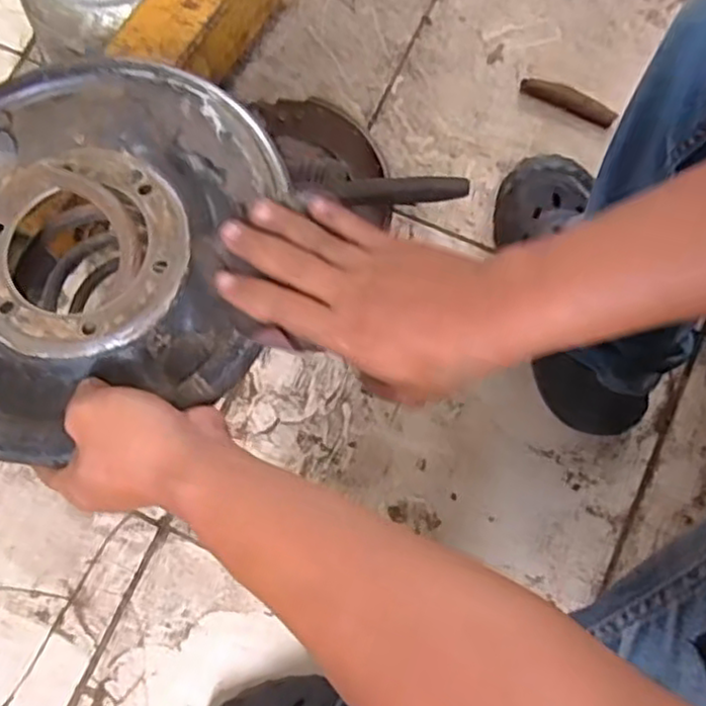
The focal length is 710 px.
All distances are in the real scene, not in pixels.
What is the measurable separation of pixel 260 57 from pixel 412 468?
0.50 metres

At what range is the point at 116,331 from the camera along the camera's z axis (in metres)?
0.42

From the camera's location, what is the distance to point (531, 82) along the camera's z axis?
32.26 inches

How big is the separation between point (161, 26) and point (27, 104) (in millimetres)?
214

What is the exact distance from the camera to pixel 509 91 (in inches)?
32.45

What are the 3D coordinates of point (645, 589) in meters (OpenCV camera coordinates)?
(0.142, 0.116, 0.351)

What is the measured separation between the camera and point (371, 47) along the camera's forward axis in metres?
0.84

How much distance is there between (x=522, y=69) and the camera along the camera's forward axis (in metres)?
0.83

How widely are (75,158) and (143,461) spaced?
0.23 m

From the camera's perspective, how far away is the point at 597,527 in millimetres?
690

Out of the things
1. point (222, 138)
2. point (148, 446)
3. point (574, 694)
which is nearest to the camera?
point (574, 694)

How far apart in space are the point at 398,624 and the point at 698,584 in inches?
6.67

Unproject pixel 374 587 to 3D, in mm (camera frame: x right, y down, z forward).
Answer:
(8, 93, 277)

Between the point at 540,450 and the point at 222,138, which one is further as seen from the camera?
the point at 540,450

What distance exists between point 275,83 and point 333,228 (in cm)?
47.4

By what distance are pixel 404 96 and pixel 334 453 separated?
1.349ft

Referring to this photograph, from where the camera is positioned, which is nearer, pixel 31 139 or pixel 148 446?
pixel 148 446

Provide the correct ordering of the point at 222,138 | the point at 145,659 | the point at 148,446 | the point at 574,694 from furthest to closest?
the point at 145,659 > the point at 222,138 > the point at 148,446 > the point at 574,694

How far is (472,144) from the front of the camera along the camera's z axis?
806mm

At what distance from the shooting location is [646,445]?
0.71 metres

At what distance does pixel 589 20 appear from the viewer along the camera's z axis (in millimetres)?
853

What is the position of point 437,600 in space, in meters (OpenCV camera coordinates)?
(0.031, 0.093, 0.265)

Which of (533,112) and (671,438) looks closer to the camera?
(671,438)
